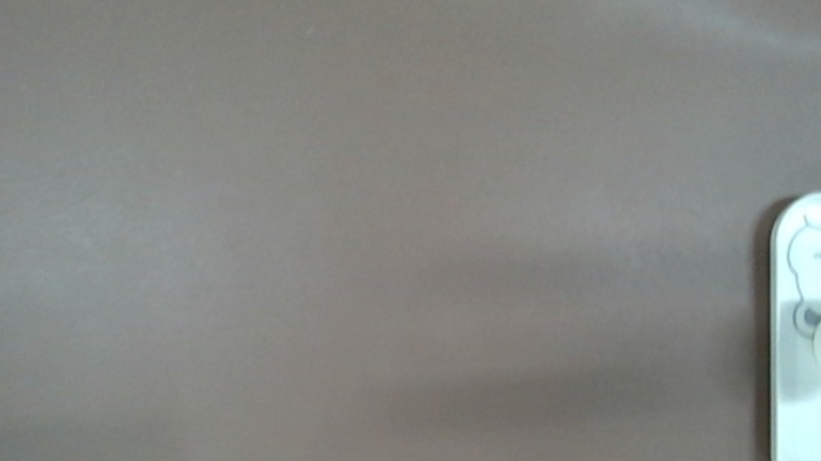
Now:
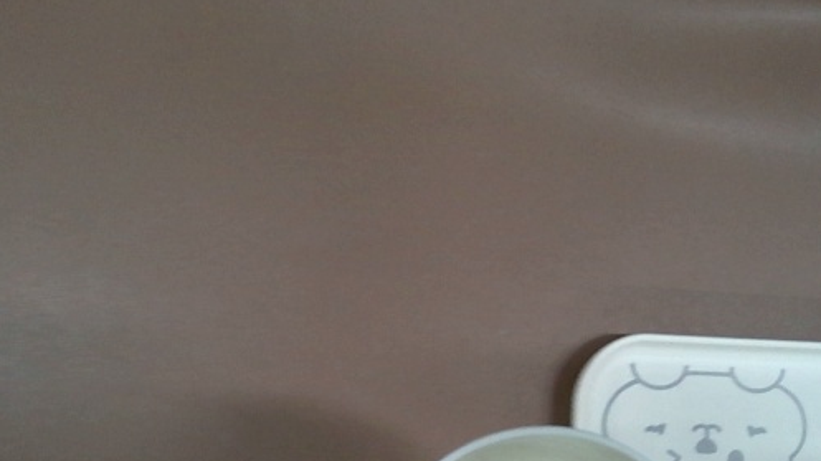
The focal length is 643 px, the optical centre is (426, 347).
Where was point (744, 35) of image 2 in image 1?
out of view
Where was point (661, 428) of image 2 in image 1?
out of view
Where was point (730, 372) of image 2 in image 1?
out of view
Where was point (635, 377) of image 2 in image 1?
[806, 223]
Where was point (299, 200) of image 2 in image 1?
[593, 132]
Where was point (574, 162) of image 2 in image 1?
[760, 84]
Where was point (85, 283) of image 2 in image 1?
[470, 202]
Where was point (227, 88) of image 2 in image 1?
[541, 61]
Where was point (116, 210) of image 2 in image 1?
[483, 152]
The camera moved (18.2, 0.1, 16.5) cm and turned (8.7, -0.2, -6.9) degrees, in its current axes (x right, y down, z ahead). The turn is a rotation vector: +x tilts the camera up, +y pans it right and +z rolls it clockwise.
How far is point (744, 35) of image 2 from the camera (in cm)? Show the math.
Same point in image 1: out of view, so can't triangulate
Depth by eye ≈ 30.8 cm
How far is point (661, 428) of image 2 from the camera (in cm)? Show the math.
Same point in image 1: out of view, so can't triangulate
Depth by eye ≈ 29.6 cm
